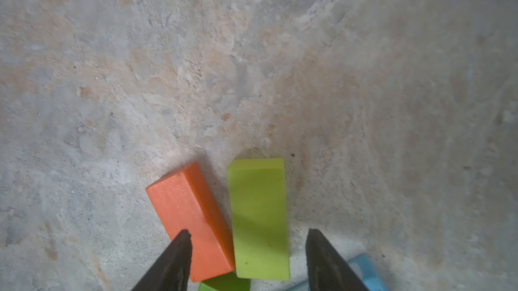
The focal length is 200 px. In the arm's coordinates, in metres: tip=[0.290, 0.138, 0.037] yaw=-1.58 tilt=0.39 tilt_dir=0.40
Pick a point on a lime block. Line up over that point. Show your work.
Lime block: at (257, 219)
Where the gripper would land: (253, 222)
Offset right in the image ≈ 0.003 m
Offset up in the image ≈ 0.001 m
Image right, in the arm's axes = (cos(yaw), sin(yaw)) = (cos(-1.58), sin(-1.58)) = (-0.009, -1.000)
Image up, in the arm's axes = (-sin(yaw), cos(yaw)) = (1.000, -0.009)
Move = offset right * image right + offset up * image up = 0.003 * (-0.009, -1.000) + 0.001 * (1.000, -0.009) = (0.001, -0.003) m
Target = tip + move = (0.290, 0.138) + (0.001, -0.003) = (0.291, 0.135) m
Distance to move = sqrt(0.001^2 + (-0.003)^2) = 0.003 m
Already lined up (within 0.02 m)? 0.003 < 0.02, so yes
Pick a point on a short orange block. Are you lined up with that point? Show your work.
Short orange block: at (191, 222)
Where the gripper would land: (253, 222)
Offset right in the image ≈ -0.035 m
Offset up in the image ≈ -0.004 m
Image right, in the arm's axes = (cos(yaw), sin(yaw)) = (cos(-1.58), sin(-1.58)) = (-0.009, -1.000)
Image up, in the arm's axes = (-sin(yaw), cos(yaw)) = (1.000, -0.009)
Move = offset right * image right + offset up * image up = -0.035 * (-0.009, -1.000) + (-0.004) * (1.000, -0.009) = (-0.004, 0.035) m
Target = tip + move = (0.290, 0.138) + (-0.004, 0.035) = (0.286, 0.173) m
Distance to move = sqrt((-0.004)^2 + 0.035^2) = 0.035 m
Lined up (within 0.02 m)? 0.035 >= 0.02, so no
